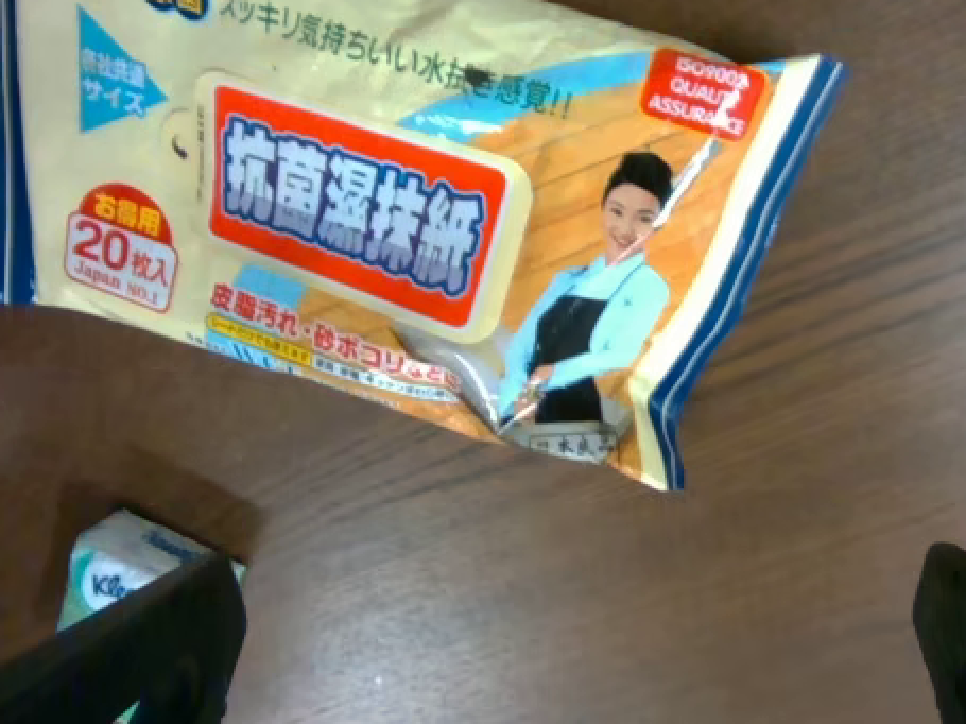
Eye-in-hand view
To center the packet at (419, 185) on the gripper's axis, what sideways and vertical motion is required (metres)? Round it. Reply in plain English.
Answer:
The lateral and vertical move bringing the gripper in line with the packet at (419, 185) is 0.04 m left and 0.03 m up.
How far does the arm still need to advance before the fingertips are even with the packet at (419, 185) (metres)? Round it. Reply in plain English.
Answer:
The along-axis distance from the fingertips to the packet at (419, 185) works out to 0.11 m.
